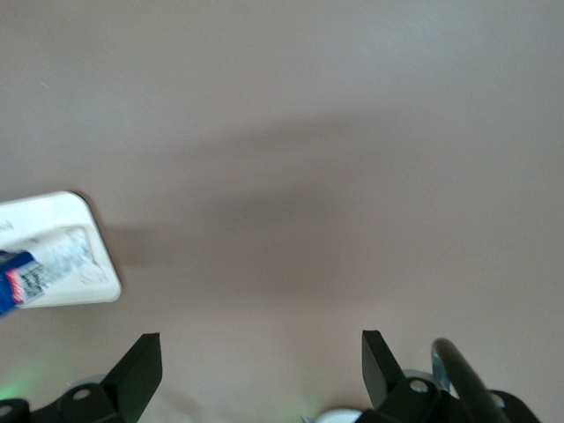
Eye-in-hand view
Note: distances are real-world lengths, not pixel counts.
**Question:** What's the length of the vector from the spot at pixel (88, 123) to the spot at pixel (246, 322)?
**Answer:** 43.0 centimeters

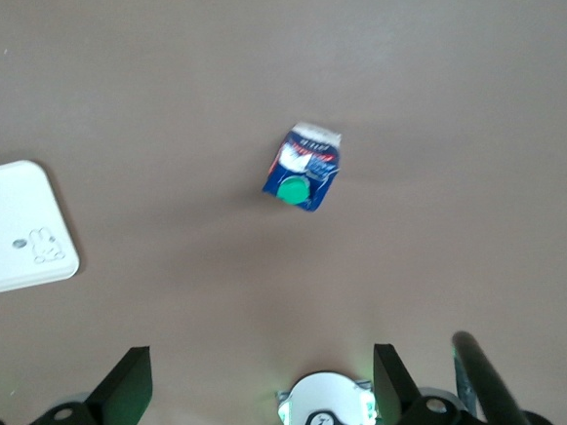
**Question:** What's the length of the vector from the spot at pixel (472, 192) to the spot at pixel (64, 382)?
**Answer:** 86.3 centimeters

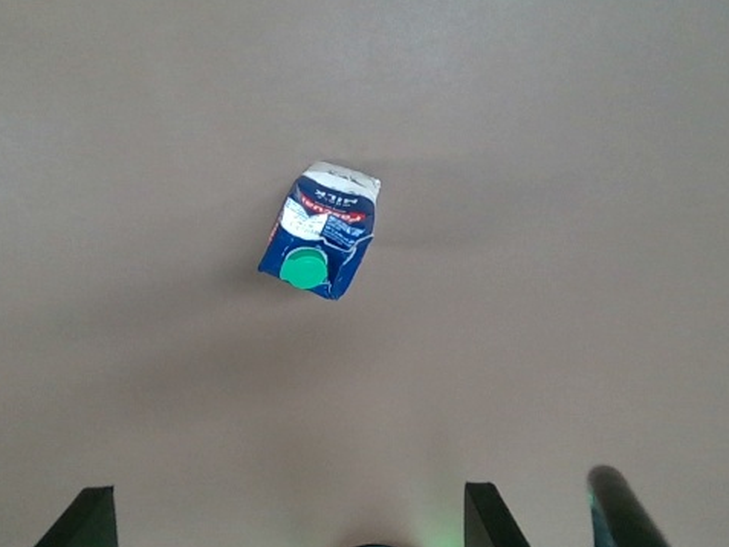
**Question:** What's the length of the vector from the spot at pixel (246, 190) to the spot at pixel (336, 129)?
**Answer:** 11.4 centimeters

